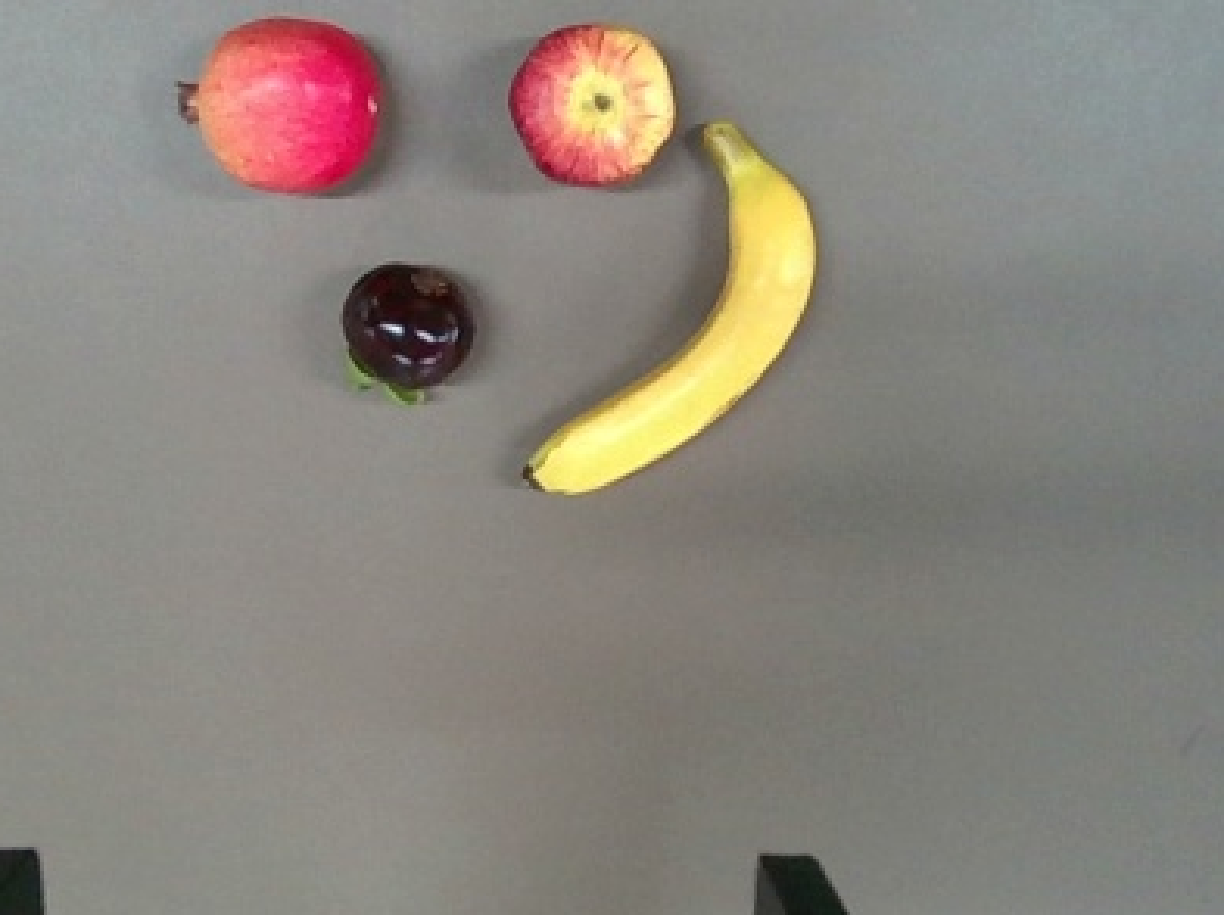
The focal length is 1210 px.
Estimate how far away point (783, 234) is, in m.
0.55
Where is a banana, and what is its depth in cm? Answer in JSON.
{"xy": [689, 393], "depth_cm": 56.1}
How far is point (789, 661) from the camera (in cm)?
63.3
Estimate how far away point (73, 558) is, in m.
0.63
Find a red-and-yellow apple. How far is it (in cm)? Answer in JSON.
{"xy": [593, 107], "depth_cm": 50.6}
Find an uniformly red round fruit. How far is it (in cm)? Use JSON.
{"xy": [281, 104], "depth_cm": 50.6}
